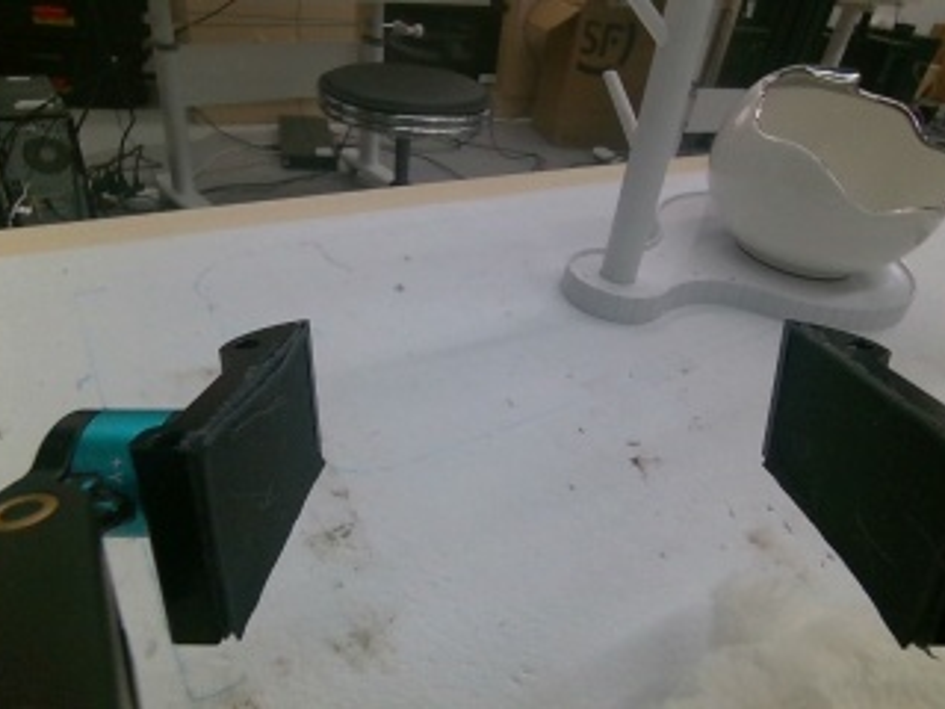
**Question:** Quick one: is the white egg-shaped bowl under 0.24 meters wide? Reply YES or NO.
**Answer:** YES

